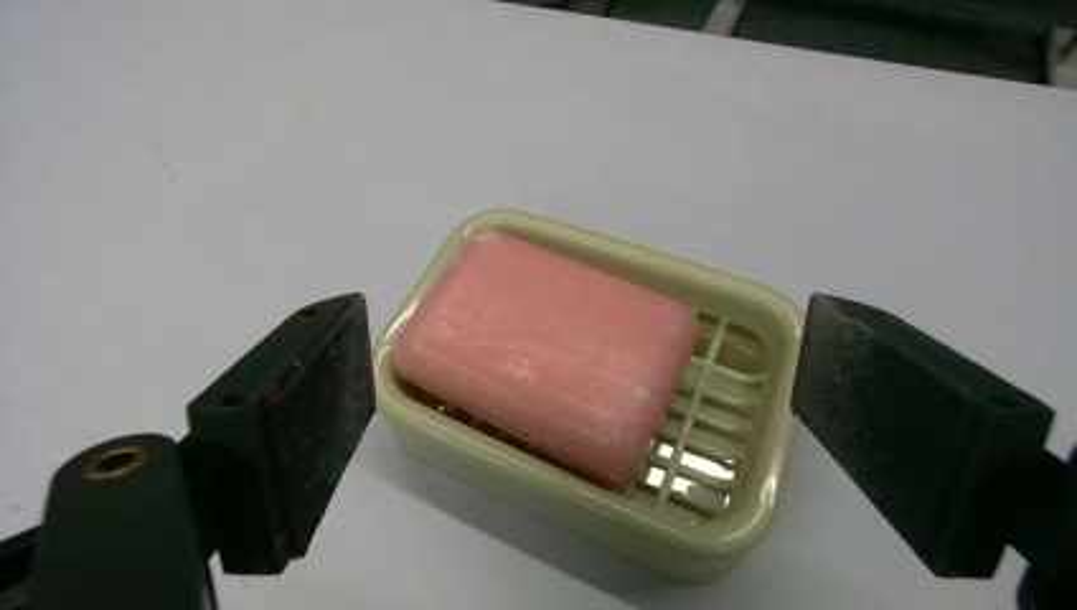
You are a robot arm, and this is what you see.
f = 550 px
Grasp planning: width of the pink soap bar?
Approx. 0.051 metres
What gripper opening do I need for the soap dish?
Approx. 0.120 metres
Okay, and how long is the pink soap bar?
Approx. 0.075 metres
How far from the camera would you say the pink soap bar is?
Approx. 0.152 metres
